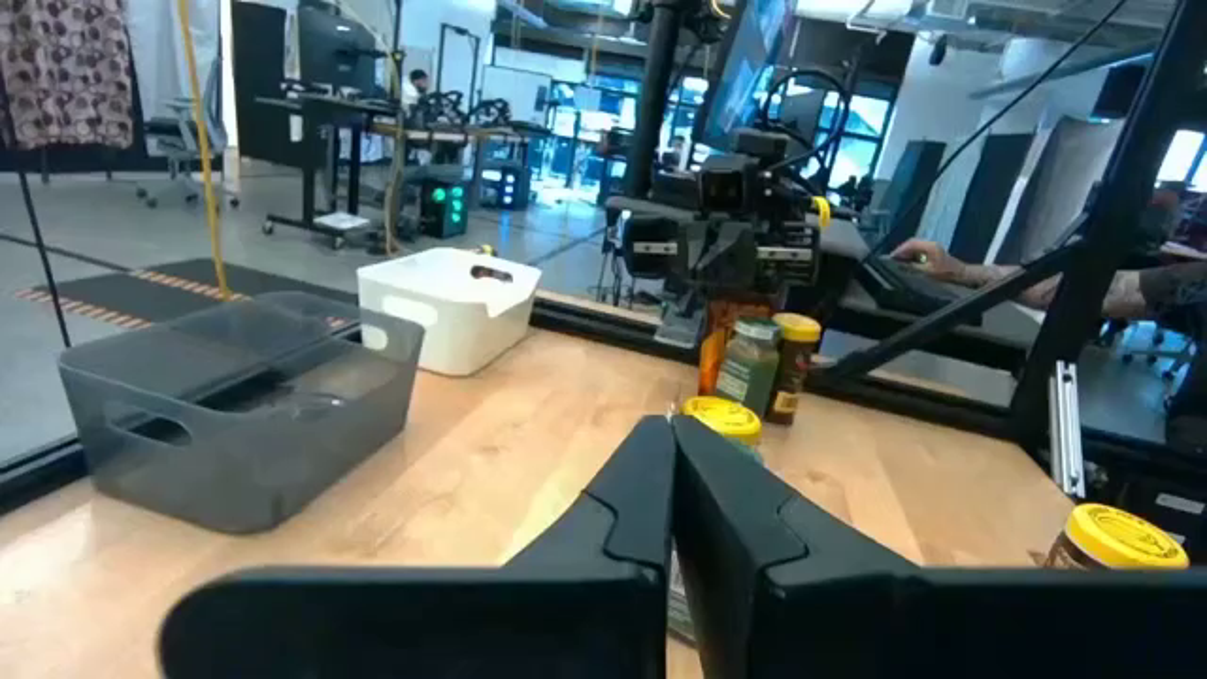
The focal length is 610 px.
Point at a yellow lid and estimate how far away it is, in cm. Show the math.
Location: (727, 415)
Edge pixels: (690, 400), (758, 433)
Size in pixels = sqrt((758 - 690)^2 + (433 - 400)^2) = 76 px
Actual size ≈ 4.4 cm
Distance from the camera = focal length * actual size / size in pixels = 610 * 4.4 / 76 = 35.3 cm
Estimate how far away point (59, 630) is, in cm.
26.7
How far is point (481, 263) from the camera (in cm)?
75.3
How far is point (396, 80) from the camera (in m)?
4.163
